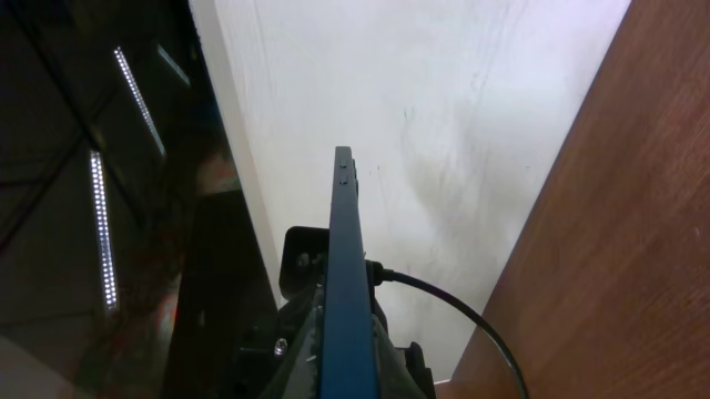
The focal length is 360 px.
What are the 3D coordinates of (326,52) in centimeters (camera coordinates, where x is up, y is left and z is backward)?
(12.8, 2.2, -31.5)

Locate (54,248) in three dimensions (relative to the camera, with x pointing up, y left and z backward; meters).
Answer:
(-0.109, 0.642, -0.771)

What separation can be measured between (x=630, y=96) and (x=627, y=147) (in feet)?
0.159

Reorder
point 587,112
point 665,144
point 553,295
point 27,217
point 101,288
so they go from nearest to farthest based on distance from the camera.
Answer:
point 665,144 → point 587,112 → point 553,295 → point 27,217 → point 101,288

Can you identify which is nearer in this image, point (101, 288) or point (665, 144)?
point (665, 144)

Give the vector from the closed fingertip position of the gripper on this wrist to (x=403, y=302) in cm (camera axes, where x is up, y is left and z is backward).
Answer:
(-14.7, -9.0, -53.6)

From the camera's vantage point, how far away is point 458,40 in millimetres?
326

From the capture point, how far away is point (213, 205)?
1006 millimetres

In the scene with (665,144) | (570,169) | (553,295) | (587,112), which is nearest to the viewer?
(665,144)

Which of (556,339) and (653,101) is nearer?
(653,101)

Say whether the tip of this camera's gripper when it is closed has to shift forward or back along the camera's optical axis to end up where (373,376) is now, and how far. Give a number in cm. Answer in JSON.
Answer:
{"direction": "back", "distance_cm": 3.3}

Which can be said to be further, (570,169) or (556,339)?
(556,339)

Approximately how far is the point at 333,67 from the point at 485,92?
0.160 meters

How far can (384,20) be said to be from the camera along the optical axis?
0.305 metres

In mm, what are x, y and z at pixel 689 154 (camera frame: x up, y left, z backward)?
(36, -278, -294)

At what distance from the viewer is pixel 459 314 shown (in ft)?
2.287

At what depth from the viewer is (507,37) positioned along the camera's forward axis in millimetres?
331

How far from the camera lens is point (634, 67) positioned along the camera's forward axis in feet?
1.091

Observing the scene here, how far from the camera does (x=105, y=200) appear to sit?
2.660 feet

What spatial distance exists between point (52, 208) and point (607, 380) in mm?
985

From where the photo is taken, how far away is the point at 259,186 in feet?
1.330

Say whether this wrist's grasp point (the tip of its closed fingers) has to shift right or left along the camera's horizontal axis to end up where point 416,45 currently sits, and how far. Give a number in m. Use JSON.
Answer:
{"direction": "right", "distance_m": 0.059}

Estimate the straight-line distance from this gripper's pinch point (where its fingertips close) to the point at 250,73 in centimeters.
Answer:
27.9

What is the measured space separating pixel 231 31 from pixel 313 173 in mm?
166

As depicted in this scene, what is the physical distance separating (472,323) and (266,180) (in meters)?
0.550

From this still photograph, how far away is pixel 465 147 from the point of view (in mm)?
415

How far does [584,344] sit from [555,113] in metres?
0.282
